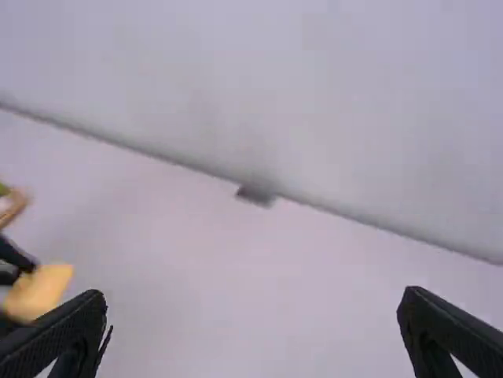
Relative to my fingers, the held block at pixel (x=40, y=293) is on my left.
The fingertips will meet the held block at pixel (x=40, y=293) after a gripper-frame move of 13.0 cm to the left, 6.3 cm down and 6.9 cm forward.
